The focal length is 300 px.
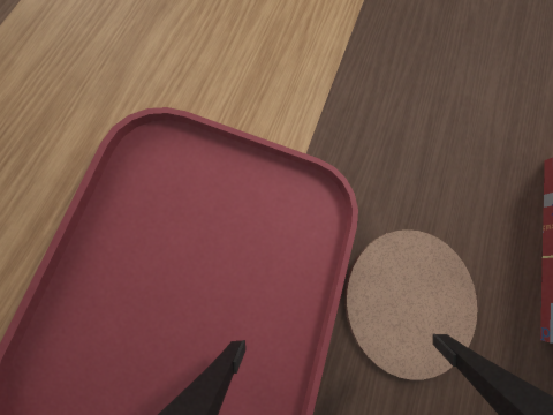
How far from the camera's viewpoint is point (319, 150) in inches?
8.45

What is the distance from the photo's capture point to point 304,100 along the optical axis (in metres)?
0.222

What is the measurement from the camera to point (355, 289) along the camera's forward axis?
0.634ft

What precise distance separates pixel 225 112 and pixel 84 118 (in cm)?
8.5

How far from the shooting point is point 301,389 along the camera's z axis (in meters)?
0.178

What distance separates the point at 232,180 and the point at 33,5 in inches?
6.73

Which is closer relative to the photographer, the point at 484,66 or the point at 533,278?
the point at 533,278

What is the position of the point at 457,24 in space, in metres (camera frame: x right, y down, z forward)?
(0.161, -0.162, 0.257)

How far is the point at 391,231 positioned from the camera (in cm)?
20.9

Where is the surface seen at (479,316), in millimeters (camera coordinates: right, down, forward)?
(144, 77, 205)

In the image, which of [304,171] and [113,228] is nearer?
[113,228]

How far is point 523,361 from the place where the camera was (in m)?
0.202

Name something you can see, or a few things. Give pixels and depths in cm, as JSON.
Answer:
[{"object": "coaster", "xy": [409, 302], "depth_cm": 19.6}, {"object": "tray", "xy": [182, 276], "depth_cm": 18.3}]

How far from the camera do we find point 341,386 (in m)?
0.184

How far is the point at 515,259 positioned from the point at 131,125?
284 millimetres

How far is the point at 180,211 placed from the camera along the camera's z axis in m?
0.191

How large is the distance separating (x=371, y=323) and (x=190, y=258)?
0.120m
